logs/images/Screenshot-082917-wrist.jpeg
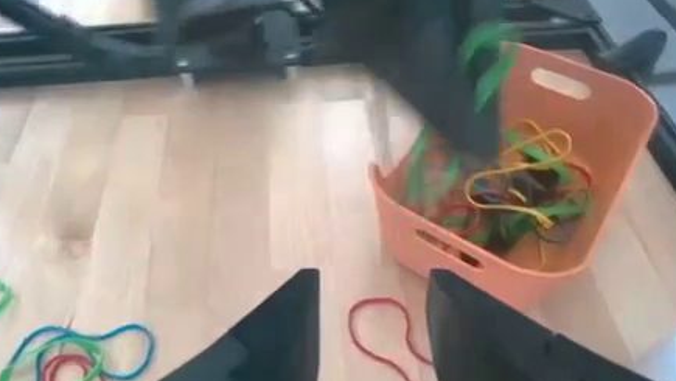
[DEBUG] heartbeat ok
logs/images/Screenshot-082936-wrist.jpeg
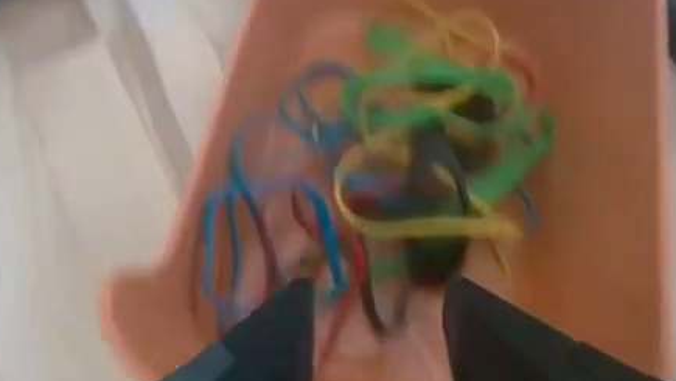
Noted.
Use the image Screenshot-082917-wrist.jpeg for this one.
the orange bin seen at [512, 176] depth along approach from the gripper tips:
28 cm
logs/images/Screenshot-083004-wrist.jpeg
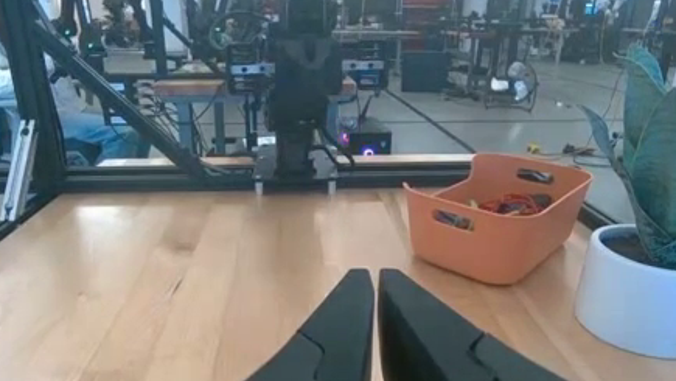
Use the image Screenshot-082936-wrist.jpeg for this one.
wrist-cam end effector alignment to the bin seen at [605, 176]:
right: 8 cm / up: 1 cm
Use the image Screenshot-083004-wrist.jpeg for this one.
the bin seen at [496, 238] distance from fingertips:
39 cm
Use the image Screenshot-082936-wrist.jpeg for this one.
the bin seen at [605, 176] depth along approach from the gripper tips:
6 cm
